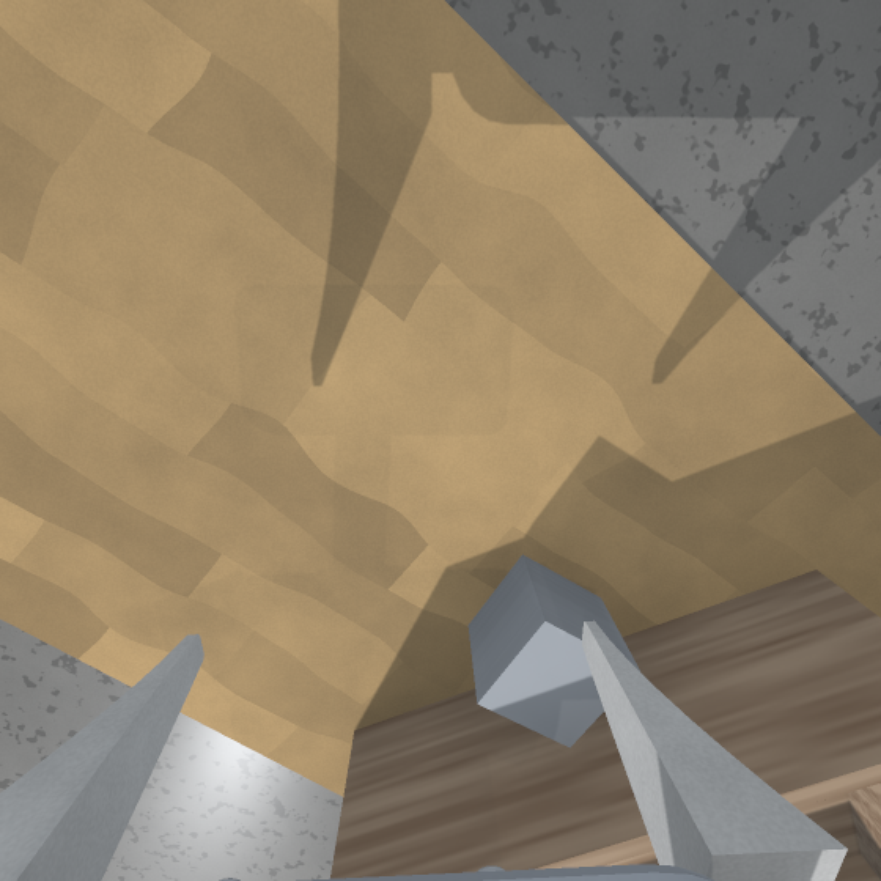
Should the TCP slide left or right to align with the block @ 540,652?
[a] right
[b] left
[a]
Does reaching the surface at 812,483 mean moving the hand left or right?
[a] left
[b] right
[b]
I need the distance between the fingertips and the surface at 84,180.
[a] 15.3 cm
[b] 10.0 cm
[a]
How far above or below the gripper's pointing line is the block @ 540,652 in the wrist camera image, in centimetres?
Down by 1.6 cm.
Report fingertip-to-surface at 276,82 range.
[a] 1.6 cm
[b] 7.2 cm
[c] 3.4 cm
[d] 15.1 cm
[d]
